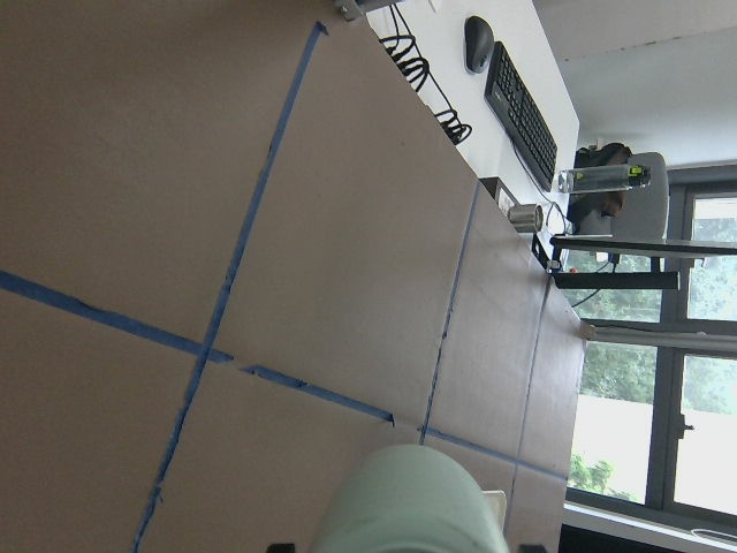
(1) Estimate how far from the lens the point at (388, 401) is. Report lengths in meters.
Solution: 0.656
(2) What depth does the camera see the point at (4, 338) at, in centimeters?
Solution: 31.4
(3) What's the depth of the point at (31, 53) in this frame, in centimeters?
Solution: 32.3
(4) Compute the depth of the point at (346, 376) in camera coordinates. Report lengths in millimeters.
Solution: 585
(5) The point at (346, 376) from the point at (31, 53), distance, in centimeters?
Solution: 40.0
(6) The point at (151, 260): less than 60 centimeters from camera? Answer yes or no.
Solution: Yes.
